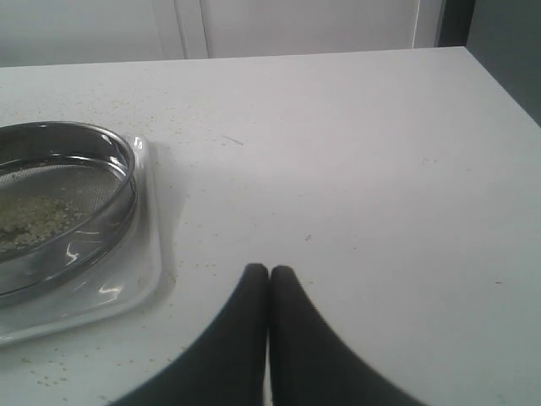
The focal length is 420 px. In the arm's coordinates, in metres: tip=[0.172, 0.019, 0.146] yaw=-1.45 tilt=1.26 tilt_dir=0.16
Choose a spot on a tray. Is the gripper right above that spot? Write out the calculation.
Tray: at (150, 254)
Where the gripper would land: below the image
Error right in the image ~ -0.113 m
Error up in the image ~ 0.164 m
Image right, in the arm's axes = (cos(yaw), sin(yaw)) = (cos(-1.45), sin(-1.45)) = (0.121, -0.993)
Image up, in the arm's axes = (-sin(yaw), cos(yaw)) = (0.993, 0.121)
Move = error right * image right + error up * image up = -0.113 * (0.121, -0.993) + 0.164 * (0.993, 0.121) = (0.149, 0.132) m
New position = tip + move = (0.172, 0.019) + (0.149, 0.132) = (0.321, 0.151) m
Length of the move = sqrt(0.149**2 + 0.132**2) = 0.199 m
Lined up (within 0.02 m)? 0.199 >= 0.02, so no
